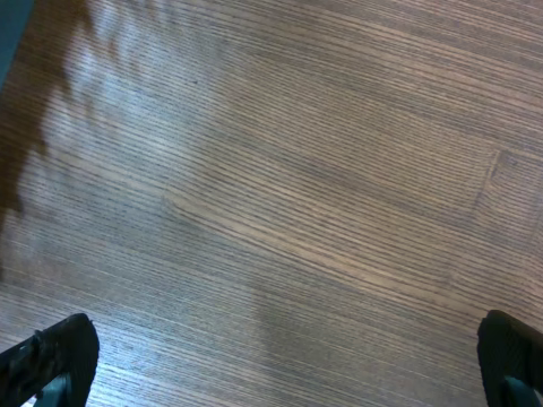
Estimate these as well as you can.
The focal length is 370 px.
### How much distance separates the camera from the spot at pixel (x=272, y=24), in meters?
~0.206 m.

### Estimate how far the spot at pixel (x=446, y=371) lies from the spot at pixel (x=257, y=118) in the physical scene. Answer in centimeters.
~17.8 cm.

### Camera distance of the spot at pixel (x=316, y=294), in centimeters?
~20.5 cm.

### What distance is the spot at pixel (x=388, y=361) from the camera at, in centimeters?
~20.3 cm.

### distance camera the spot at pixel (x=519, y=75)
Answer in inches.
~7.8 in.

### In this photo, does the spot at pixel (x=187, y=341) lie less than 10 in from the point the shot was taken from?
Yes.

